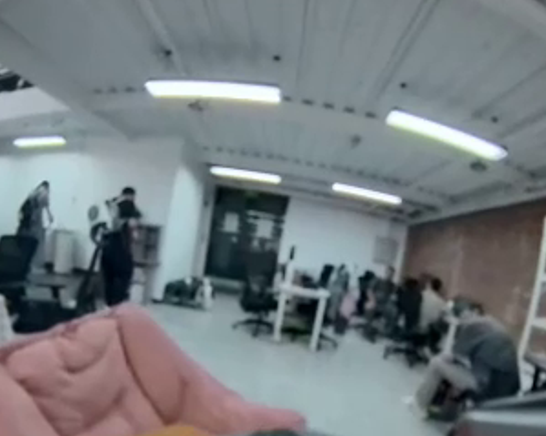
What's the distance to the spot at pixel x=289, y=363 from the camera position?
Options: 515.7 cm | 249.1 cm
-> 249.1 cm
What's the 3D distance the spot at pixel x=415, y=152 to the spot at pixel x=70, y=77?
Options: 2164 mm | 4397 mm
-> 4397 mm
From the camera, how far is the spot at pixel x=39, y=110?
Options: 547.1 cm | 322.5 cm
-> 322.5 cm
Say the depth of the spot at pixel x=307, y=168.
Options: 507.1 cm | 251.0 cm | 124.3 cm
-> 507.1 cm
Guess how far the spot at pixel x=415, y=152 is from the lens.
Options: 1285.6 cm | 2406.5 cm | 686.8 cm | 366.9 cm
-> 366.9 cm
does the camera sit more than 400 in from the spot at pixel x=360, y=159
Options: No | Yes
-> No
